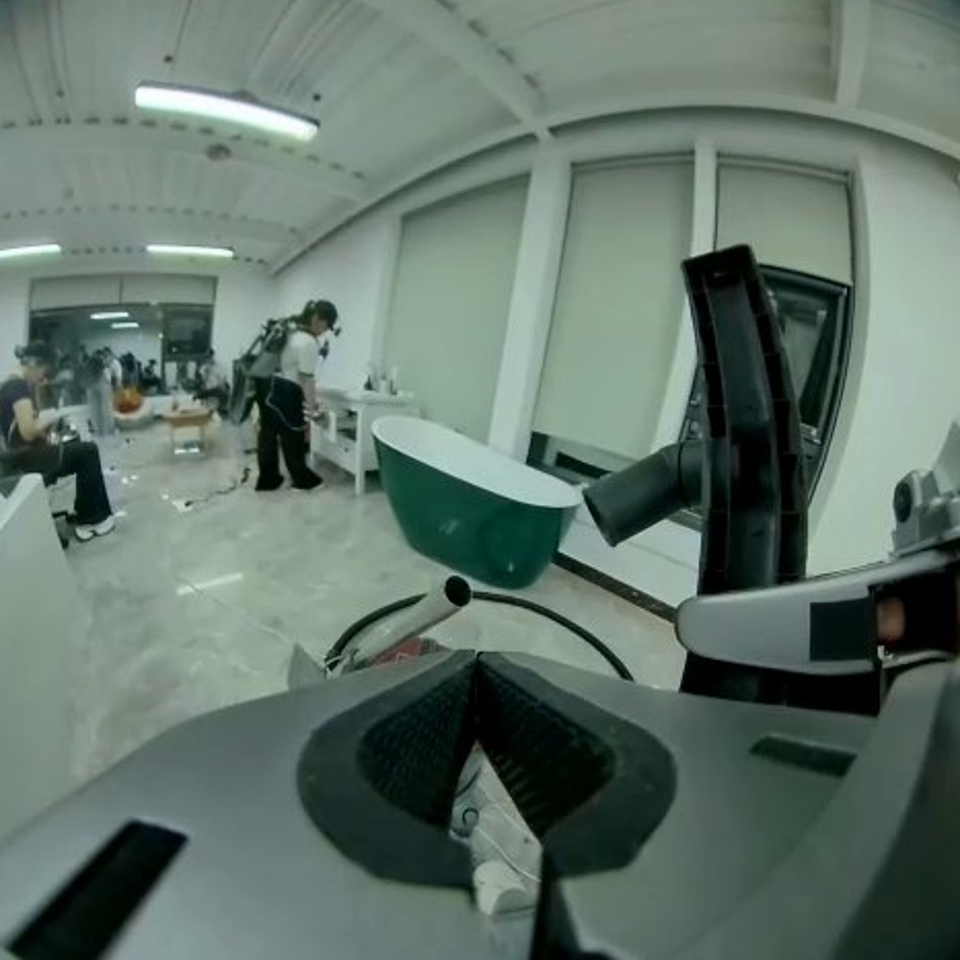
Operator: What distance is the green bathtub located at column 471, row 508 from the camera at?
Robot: 143.0cm
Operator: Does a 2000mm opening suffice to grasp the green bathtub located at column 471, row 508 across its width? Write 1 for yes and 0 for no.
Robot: 1
